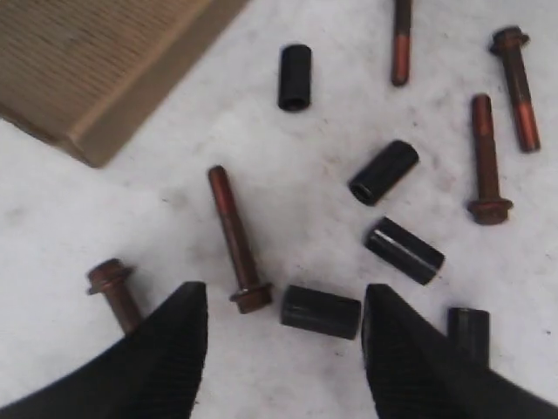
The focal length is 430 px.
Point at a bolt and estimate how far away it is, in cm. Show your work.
Pixel: (235, 236)
Edges: (231, 188), (253, 310)
Apparent span = √((253 - 231)² + (310 - 188)²) = 124 px
Real span ≈ 6.1 cm
Distance from the camera = focal length × real span / apparent span = 430 × 6.1 / 124 = 21.2 cm
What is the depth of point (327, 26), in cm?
25.2
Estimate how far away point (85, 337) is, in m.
0.194
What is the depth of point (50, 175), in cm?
21.7
